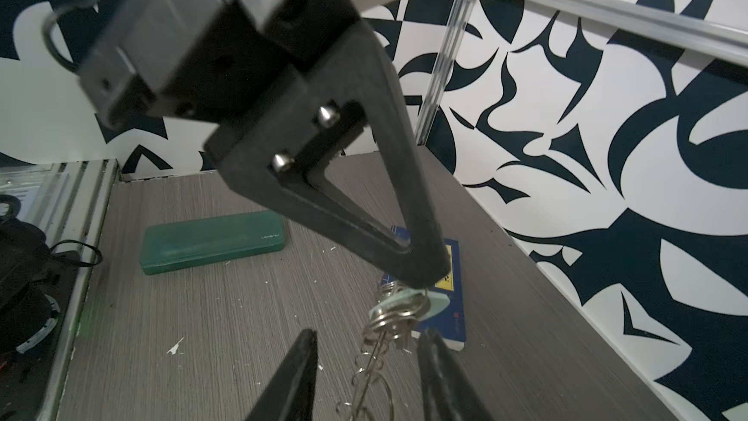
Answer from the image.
- Were the blue book dragged directly toward the gripper, would it drift right or left in this view?
A. right B. left
- B.
- Going by the picture, should the green case @ <204, 241> be shifted right or left to make it more off-centre?
A. left B. right
- A.
